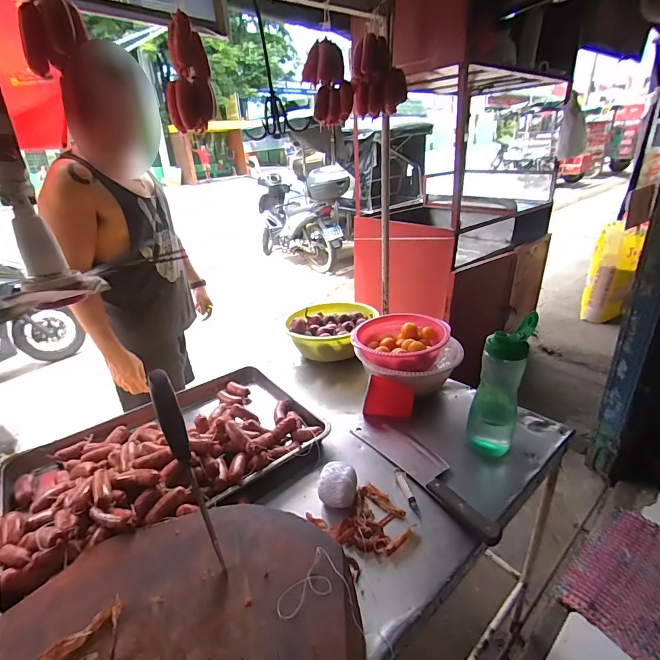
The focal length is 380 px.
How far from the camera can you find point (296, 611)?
1.447ft

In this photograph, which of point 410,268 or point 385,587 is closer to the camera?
point 385,587

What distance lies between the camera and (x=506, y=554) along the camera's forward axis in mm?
1259

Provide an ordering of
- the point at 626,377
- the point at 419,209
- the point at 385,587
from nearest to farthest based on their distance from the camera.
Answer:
the point at 385,587, the point at 626,377, the point at 419,209

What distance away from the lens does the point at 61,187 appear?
40.79 inches

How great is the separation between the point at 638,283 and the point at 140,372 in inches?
65.67

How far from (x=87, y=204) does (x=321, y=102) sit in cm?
74.0

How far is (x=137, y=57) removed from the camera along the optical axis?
3.746 feet

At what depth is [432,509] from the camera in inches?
25.71

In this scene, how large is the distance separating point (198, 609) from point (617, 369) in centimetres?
156.2

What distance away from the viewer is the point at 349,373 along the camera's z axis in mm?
1109

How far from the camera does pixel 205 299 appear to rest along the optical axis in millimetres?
1618

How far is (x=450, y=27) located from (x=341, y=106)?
2.904 feet

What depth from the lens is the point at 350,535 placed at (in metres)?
0.608

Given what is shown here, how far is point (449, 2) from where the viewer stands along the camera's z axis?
1.291 meters

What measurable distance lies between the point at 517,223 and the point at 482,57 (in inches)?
33.57

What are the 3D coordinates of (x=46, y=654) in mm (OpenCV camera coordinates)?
(-294, 338, 392)

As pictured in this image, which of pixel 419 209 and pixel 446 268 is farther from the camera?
pixel 419 209

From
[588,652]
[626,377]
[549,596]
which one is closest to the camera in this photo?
[588,652]

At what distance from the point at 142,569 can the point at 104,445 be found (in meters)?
0.377

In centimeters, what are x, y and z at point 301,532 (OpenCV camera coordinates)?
(-4.0, 28.7, 53.6)

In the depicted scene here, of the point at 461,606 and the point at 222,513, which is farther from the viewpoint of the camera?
the point at 461,606

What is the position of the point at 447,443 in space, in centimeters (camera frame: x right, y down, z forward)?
(25.0, 24.2, 80.2)
